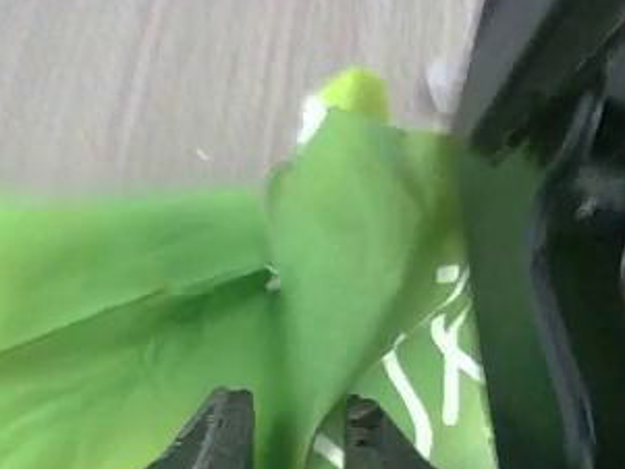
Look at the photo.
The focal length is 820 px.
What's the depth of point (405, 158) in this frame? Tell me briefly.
Its depth is about 14.8 cm.
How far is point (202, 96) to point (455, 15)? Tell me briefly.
Estimated: 14.1 cm.
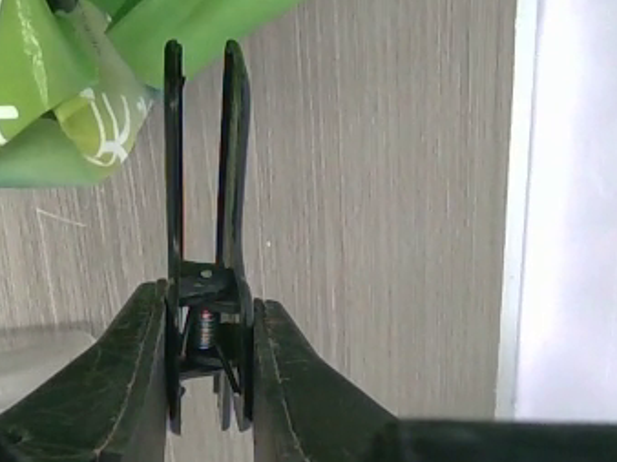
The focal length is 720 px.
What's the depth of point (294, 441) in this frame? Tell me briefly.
Its depth is about 7.5 cm.
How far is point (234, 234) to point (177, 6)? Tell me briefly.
Estimated: 8.1 cm.
